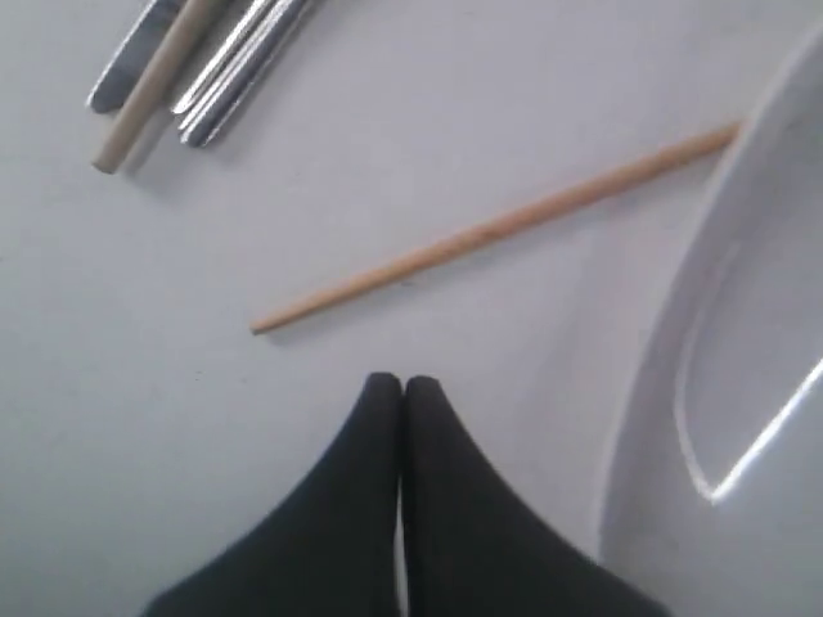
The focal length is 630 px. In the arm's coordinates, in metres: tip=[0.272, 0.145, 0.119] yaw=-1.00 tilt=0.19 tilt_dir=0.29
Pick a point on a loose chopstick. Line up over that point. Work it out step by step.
Loose chopstick: pixel (495, 232)
Spot straight below the gripper: (387, 314)
Gap right in the image ≈ 0.040 m
Gap up in the image ≈ 0.030 m
Image right, in the arm's axes = (cos(yaw), sin(yaw)) = (cos(-1.00), sin(-1.00)) = (0.540, -0.841)
Image up, in the arm's axes = (-sin(yaw), cos(yaw)) = (0.841, 0.540)
Move = gap right * image right + gap up * image up = 0.040 * (0.540, -0.841) + 0.030 * (0.841, 0.540) = (0.047, -0.017) m
Goal = tip + move = (0.272, 0.145) + (0.047, -0.017) = (0.319, 0.128) m
Distance to move = sqrt(0.047^2 + (-0.017)^2) = 0.050 m
Lined up to begin with (within 0.02 m)? 0.050 >= 0.02, so no
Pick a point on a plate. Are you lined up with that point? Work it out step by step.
Plate: pixel (759, 387)
Spot straight below the gripper: (387, 314)
Gap right in the image ≈ 0.143 m
Gap up in the image ≈ -0.027 m
Image right, in the arm's axes = (cos(yaw), sin(yaw)) = (cos(-1.00), sin(-1.00)) = (0.540, -0.841)
Image up, in the arm's axes = (-sin(yaw), cos(yaw)) = (0.841, 0.540)
Move = gap right * image right + gap up * image up = 0.143 * (0.540, -0.841) + (-0.027) * (0.841, 0.540) = (0.055, -0.135) m
Goal = tip + move = (0.272, 0.145) + (0.055, -0.135) = (0.327, 0.010) m
Distance to move = sqrt(0.055^2 + (-0.135)^2) = 0.146 m
Lined up (within 0.02 m)? 0.146 >= 0.02, so no
